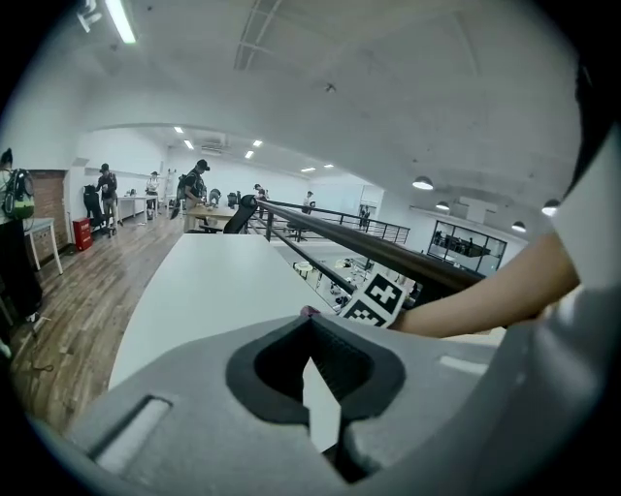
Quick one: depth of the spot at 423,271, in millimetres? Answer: Roughly 327 millimetres from the viewpoint.
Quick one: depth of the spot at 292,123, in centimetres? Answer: It's roughly 238.9 centimetres from the lens.
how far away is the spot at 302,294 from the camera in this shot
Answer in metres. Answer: Approximately 0.529 metres.
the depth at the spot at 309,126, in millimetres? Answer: Somewhere near 2540 millimetres.
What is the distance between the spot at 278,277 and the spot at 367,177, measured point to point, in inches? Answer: ~182.2 inches
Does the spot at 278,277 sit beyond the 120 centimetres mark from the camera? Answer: no
